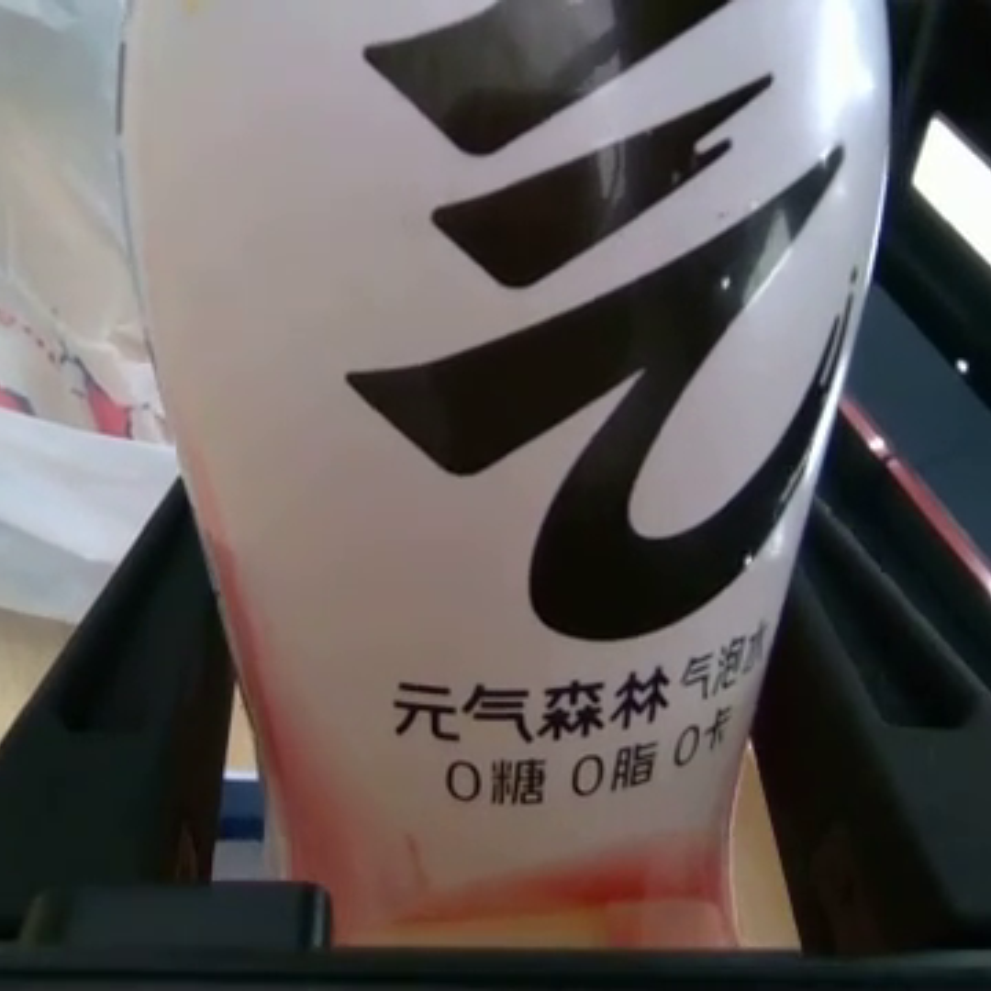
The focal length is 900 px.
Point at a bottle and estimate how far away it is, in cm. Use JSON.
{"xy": [507, 210], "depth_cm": 5.6}
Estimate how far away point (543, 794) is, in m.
0.080
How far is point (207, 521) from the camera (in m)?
0.078
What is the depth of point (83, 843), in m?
0.069
